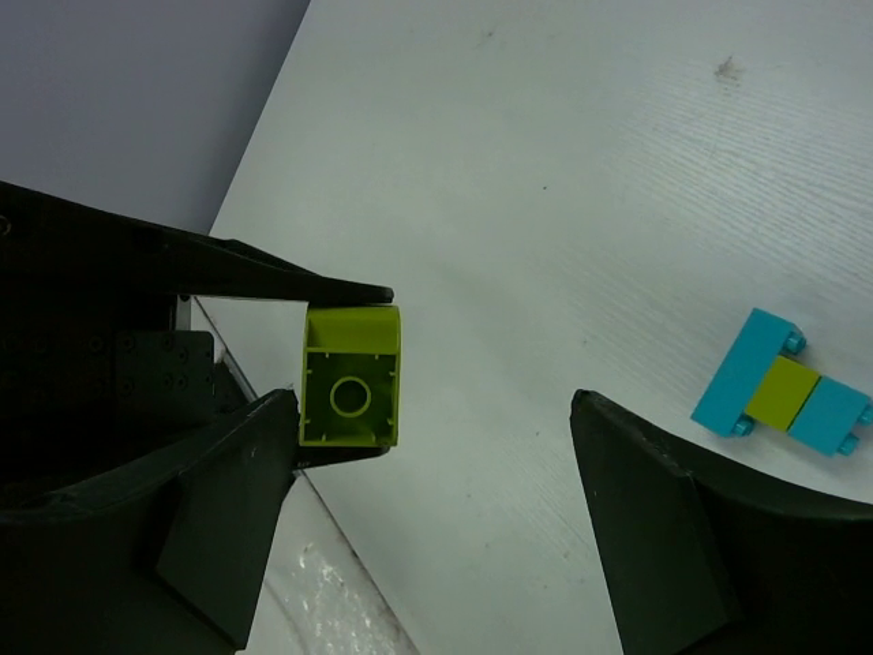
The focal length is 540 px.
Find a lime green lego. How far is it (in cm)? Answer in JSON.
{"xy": [349, 399], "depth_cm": 17.7}
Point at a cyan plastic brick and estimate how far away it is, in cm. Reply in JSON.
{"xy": [768, 335], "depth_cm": 25.3}
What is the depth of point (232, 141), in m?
0.68
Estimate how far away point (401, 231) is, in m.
0.46
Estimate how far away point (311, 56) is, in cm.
59.0
